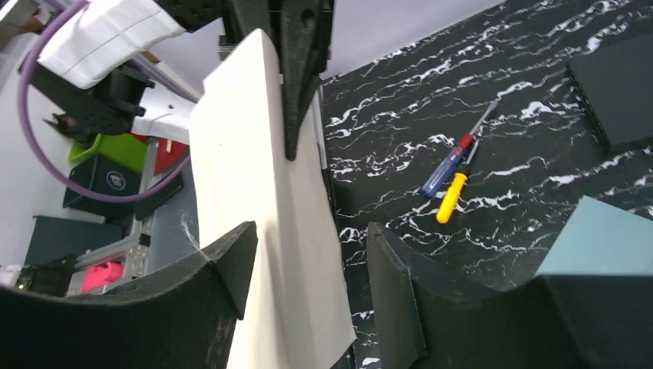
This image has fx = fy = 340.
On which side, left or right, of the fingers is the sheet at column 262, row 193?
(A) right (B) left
(B)
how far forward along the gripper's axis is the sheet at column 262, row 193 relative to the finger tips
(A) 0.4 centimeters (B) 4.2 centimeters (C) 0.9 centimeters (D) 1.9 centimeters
(D)
